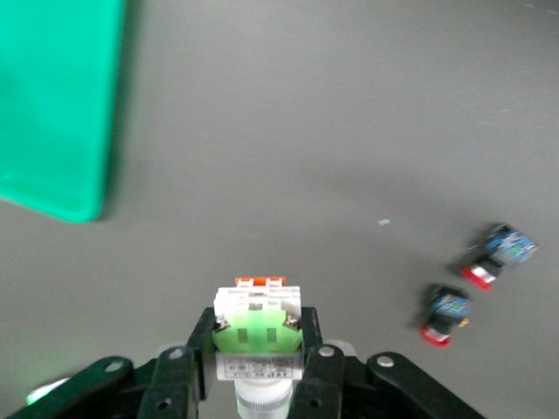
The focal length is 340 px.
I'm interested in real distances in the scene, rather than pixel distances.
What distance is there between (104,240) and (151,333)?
0.17 metres

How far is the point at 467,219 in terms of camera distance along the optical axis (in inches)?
15.87

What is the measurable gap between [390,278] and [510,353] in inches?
8.12

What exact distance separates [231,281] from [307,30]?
13.18 inches

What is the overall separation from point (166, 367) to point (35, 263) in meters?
0.54

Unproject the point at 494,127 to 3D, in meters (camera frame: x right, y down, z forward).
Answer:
(0.229, -0.093, 0.362)

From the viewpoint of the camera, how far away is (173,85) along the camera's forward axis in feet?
1.29

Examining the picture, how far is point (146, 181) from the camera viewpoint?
1.462ft

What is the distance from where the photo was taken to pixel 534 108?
1.150 feet

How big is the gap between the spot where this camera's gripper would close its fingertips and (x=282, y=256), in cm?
29.5

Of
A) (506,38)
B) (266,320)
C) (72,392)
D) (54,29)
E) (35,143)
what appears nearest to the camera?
(72,392)

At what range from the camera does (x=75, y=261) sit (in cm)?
51.2

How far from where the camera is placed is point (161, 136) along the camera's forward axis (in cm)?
42.0

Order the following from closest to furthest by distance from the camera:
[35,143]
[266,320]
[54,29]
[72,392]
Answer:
[72,392] → [266,320] → [54,29] → [35,143]

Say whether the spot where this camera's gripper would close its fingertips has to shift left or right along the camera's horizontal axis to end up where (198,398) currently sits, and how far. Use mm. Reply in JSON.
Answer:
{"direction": "left", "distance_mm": 21}

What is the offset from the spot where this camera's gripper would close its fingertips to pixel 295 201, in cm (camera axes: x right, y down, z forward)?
(2.7, -7.7, 26.2)

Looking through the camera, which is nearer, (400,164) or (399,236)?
(400,164)

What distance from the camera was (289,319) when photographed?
5.52 inches

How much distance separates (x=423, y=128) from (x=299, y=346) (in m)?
0.31

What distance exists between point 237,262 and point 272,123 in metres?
0.20

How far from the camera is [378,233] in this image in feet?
1.40

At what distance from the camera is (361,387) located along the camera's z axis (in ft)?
0.34

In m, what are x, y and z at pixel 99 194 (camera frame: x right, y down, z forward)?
(-0.237, -0.025, 0.436)

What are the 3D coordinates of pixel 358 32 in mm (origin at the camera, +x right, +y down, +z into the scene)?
(79, -187, 348)

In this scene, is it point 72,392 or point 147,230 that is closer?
point 72,392

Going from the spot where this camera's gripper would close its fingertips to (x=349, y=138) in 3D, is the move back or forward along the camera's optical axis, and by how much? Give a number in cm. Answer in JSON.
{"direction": "forward", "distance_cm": 22.4}

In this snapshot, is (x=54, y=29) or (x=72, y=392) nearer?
(x=72, y=392)
